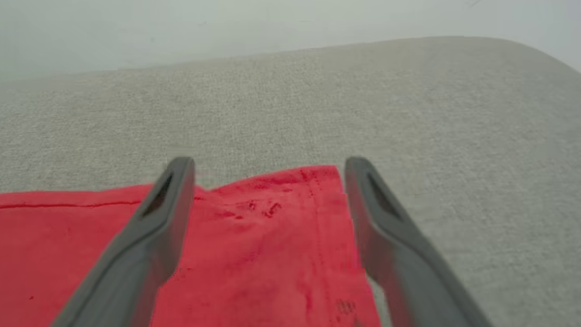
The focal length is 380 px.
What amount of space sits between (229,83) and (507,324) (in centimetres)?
24.0

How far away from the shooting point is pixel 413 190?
200mm

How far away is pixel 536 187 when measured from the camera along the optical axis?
0.670 feet

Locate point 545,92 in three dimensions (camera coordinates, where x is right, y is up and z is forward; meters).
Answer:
(0.186, 0.052, 0.284)

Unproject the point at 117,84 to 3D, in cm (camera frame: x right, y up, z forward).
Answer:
(-15.1, 6.9, 31.8)

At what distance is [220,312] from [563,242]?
0.508 ft

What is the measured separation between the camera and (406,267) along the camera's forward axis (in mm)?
75

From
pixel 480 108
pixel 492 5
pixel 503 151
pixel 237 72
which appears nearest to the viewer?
pixel 503 151

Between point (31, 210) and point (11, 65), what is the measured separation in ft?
1.383

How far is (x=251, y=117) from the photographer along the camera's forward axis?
25.7 centimetres

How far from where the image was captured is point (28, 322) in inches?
5.60

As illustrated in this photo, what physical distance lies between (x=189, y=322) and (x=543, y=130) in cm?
23.6

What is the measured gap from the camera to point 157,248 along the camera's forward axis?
78 millimetres

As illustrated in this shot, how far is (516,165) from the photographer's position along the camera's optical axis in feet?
0.709

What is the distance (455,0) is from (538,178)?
406mm

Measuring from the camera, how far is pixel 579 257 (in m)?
0.172

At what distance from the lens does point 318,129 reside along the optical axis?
243 mm

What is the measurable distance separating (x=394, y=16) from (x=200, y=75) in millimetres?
325

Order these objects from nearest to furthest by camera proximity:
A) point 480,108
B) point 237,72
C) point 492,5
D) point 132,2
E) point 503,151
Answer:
point 503,151, point 480,108, point 237,72, point 132,2, point 492,5

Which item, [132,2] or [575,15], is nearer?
[132,2]

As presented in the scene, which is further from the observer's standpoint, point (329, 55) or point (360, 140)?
point (329, 55)

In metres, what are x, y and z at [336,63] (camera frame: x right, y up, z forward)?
(0.040, 0.087, 0.330)

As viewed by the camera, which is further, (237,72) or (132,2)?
(132,2)
